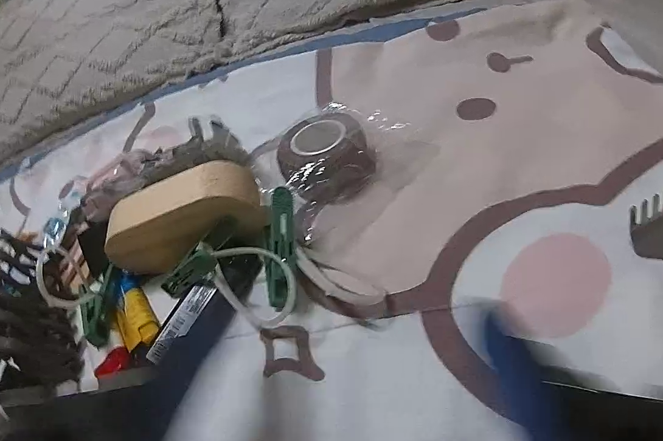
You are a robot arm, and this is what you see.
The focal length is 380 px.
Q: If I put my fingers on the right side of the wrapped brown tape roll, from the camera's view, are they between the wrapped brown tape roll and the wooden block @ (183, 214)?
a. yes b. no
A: b
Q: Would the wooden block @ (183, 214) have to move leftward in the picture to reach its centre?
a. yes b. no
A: b
